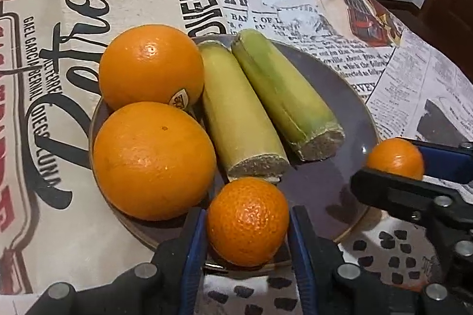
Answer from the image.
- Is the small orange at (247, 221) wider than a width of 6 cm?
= nope
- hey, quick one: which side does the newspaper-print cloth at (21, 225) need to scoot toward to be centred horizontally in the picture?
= right
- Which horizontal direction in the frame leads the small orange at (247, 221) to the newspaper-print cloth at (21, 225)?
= left
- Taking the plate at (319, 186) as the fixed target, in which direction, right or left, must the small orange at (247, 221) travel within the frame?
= right
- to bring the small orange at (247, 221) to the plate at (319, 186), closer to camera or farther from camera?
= farther
